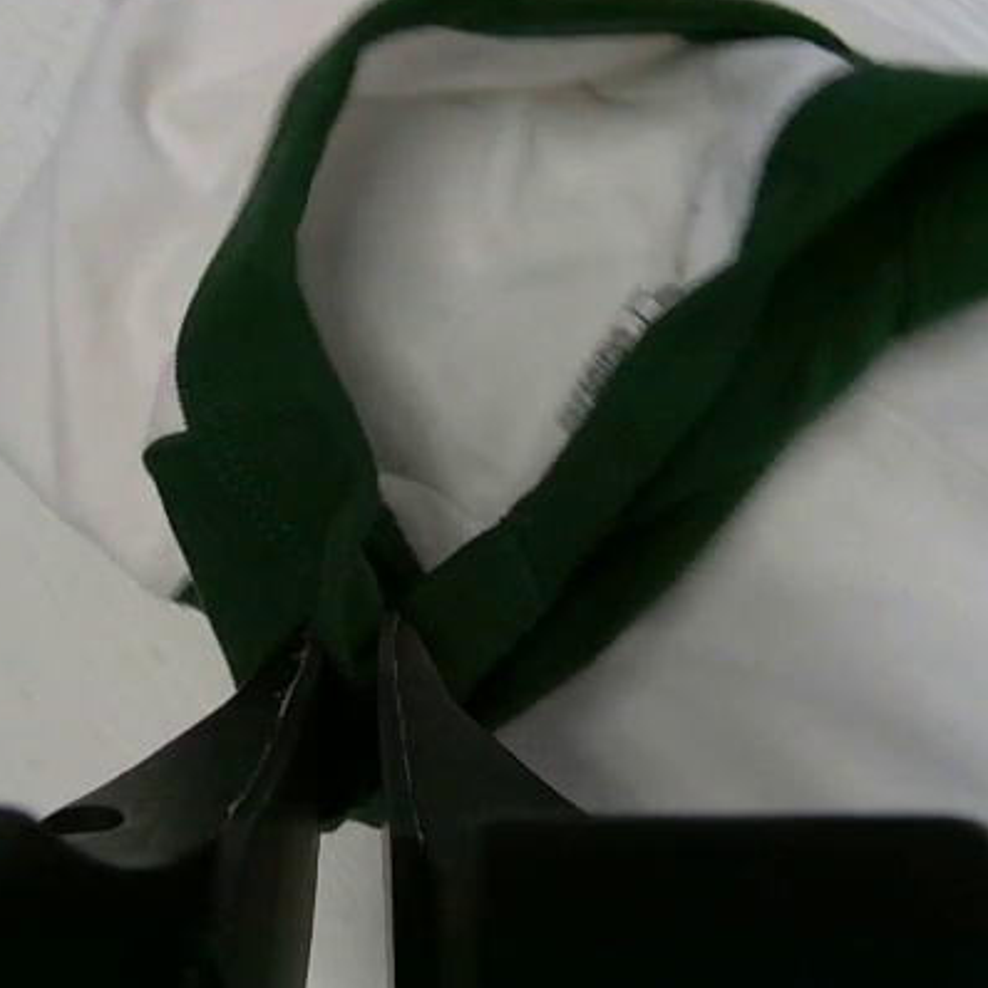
What depth would a depth sensor at the camera report for the cloth at (934,621)?
(1) 7.5in (2) 13.1in
=> (1) 7.5in
The cloth at (934,621), left of the hand or right of it?
(1) left (2) right
=> (2) right
